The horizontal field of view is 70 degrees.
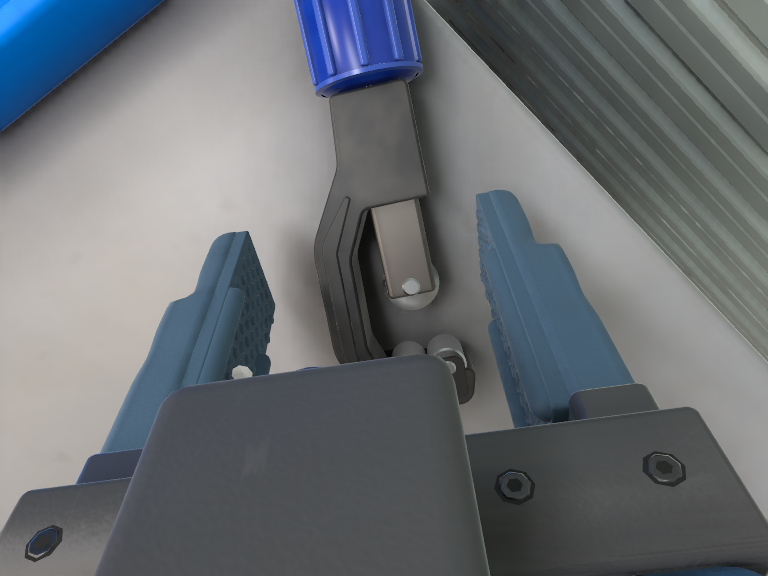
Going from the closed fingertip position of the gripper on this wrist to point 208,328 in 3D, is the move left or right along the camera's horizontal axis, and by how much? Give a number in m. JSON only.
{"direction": "left", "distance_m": 0.034}

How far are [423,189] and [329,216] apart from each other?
0.095ft

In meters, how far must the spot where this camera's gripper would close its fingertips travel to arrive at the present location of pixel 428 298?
0.03

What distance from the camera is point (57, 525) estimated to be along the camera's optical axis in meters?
0.07

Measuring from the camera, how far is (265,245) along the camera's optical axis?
0.19 metres

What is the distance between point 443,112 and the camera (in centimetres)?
18.0

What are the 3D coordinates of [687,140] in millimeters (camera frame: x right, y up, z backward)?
(302, 147, -541)

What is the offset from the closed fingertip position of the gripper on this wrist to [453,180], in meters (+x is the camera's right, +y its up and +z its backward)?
(0.028, 0.026, -0.025)

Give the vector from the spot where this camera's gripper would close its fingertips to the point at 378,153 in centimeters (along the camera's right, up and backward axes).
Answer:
(0.3, 2.9, 0.0)

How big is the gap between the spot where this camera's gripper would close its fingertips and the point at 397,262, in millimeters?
12

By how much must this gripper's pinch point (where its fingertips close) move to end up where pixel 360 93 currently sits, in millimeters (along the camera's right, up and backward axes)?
(-2, 45, 3)

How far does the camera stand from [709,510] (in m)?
0.06

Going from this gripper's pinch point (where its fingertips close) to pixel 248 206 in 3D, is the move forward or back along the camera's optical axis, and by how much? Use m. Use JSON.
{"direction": "forward", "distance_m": 0.029}

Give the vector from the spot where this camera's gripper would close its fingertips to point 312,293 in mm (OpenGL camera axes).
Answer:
(-21, -12, -32)

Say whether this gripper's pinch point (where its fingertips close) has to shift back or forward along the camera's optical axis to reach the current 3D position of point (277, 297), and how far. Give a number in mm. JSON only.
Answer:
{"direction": "forward", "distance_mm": 33}

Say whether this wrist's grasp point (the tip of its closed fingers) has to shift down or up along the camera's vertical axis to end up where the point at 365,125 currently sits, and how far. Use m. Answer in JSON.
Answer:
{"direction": "up", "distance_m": 0.037}

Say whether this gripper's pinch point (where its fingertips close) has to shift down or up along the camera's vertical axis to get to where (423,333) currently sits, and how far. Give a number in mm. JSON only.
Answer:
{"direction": "down", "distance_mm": 26}

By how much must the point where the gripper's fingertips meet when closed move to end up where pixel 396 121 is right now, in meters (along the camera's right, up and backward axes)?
(0.008, 0.038, 0.002)

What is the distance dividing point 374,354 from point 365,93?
0.08 m
